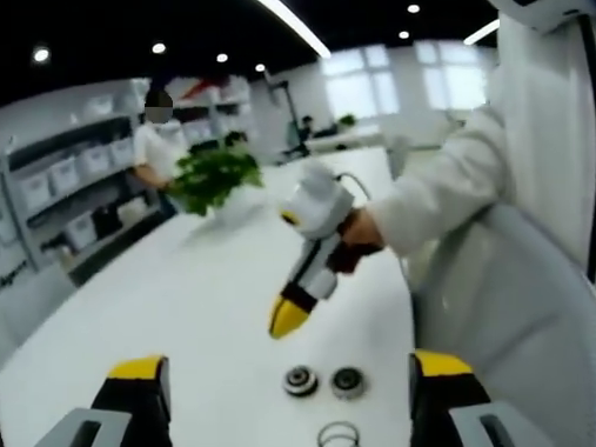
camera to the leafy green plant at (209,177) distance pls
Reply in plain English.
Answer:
Looks like 0.82 m.
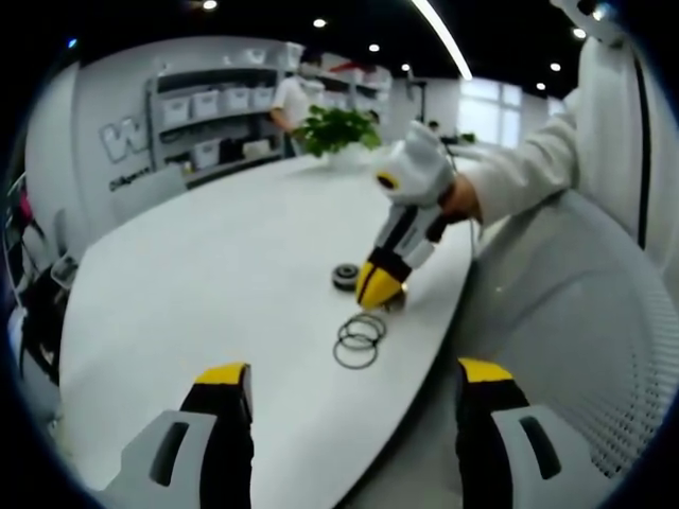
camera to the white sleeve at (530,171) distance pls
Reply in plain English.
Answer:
Looks like 0.21 m.
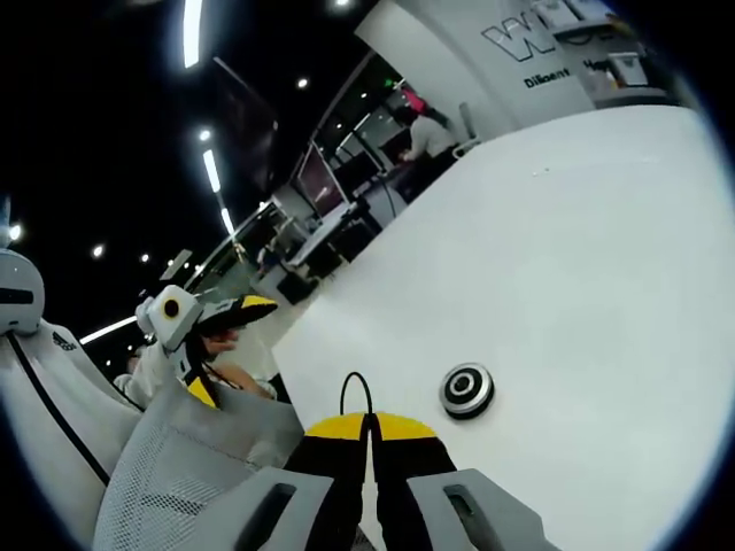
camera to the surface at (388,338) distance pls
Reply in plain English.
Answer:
Looks like 0.30 m.
